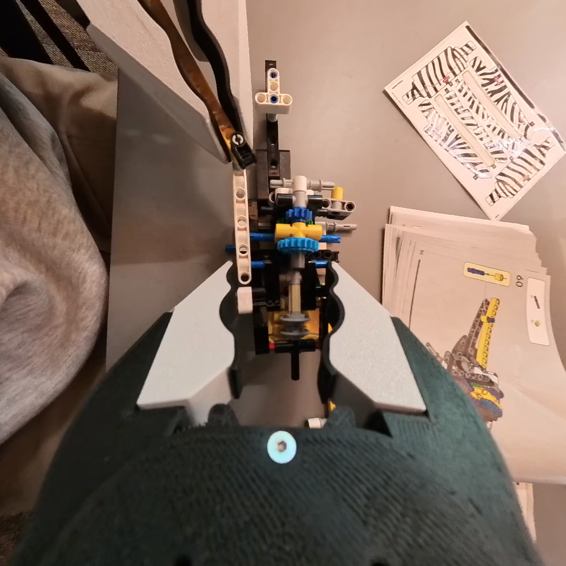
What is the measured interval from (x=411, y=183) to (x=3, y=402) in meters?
0.315

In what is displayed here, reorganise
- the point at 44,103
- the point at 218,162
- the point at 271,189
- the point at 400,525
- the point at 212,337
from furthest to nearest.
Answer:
the point at 44,103
the point at 218,162
the point at 271,189
the point at 212,337
the point at 400,525

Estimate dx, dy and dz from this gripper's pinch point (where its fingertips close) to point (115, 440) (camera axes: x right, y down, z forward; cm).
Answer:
(-3.8, 5.0, -9.8)

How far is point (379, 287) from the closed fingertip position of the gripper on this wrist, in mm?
83

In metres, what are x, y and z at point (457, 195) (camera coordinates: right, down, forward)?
(0.147, -0.073, 0.199)

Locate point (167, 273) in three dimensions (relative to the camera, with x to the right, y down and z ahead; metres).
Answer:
(-0.081, -0.007, 0.168)

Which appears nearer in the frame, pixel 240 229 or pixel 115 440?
pixel 115 440

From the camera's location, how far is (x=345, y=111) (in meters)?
0.190

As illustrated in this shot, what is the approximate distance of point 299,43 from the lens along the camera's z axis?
7.41 inches

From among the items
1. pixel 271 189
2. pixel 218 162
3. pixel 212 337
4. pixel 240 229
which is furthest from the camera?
pixel 218 162

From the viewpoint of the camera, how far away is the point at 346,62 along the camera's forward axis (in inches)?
7.56

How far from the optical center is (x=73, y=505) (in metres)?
0.045

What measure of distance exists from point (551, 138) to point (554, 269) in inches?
4.61

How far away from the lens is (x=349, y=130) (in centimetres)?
18.9

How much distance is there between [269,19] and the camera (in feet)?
0.611

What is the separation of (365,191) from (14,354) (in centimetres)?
26.0

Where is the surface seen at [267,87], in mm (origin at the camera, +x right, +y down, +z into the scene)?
(-10, -123, 149)

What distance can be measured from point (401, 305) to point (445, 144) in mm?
141

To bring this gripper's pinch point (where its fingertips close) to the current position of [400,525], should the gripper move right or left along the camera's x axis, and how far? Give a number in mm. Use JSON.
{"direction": "right", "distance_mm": 20}

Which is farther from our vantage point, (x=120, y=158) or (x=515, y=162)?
(x=515, y=162)

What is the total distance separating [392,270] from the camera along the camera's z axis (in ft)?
0.609

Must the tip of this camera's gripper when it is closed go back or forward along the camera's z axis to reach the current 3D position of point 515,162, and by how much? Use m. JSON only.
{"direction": "forward", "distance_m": 0.052}

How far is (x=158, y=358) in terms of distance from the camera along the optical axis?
73mm

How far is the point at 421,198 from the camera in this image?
0.194 meters

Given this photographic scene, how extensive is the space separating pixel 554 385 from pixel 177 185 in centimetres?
31.2

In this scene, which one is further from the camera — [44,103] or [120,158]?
[44,103]

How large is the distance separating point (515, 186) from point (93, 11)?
0.292m
